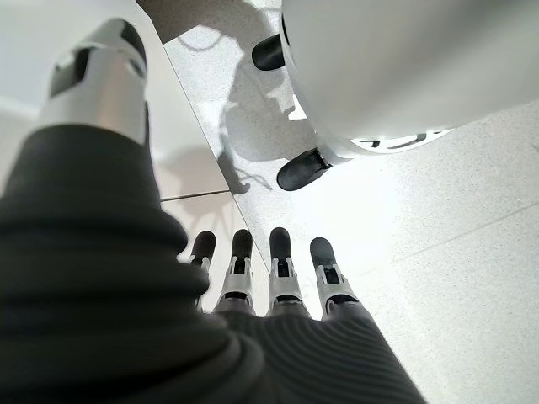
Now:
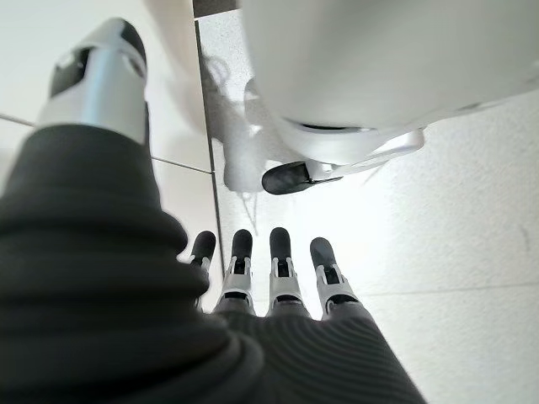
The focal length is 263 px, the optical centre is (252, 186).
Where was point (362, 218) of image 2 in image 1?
[384, 185]
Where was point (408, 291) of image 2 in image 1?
[449, 239]
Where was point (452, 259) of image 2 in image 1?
[480, 195]
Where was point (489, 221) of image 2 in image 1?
[502, 149]
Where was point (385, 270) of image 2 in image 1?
[422, 226]
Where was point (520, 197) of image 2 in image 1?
[522, 117]
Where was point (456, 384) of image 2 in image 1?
[521, 308]
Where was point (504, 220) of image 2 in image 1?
[514, 144]
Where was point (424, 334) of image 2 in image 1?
[478, 273]
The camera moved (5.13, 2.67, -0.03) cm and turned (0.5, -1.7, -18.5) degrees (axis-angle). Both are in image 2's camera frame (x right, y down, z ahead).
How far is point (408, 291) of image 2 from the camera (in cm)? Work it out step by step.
In image 1: (449, 239)
Lens distortion: too large to triangulate
Depth ≈ 54.4 cm
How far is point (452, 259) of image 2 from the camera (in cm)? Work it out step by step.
In image 1: (480, 195)
Lens distortion: too large to triangulate
Depth ≈ 54.1 cm
